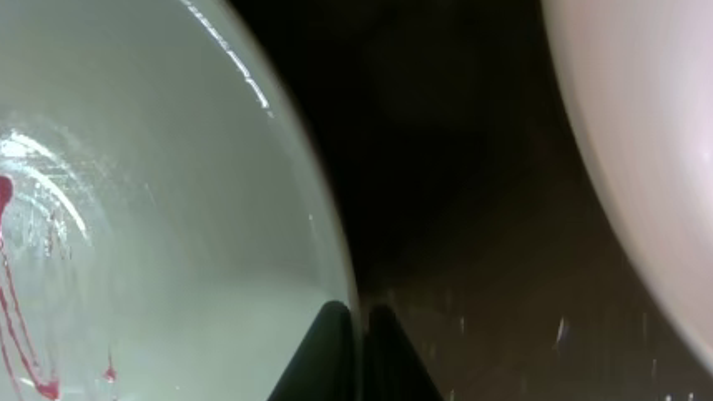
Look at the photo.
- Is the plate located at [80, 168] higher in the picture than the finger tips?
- Yes
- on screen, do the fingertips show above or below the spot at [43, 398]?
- Above
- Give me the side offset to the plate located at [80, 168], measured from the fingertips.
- 6.0 centimetres left
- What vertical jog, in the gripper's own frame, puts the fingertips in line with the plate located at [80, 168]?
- 1.5 centimetres up
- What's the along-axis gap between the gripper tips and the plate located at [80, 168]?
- Approximately 3.1 centimetres
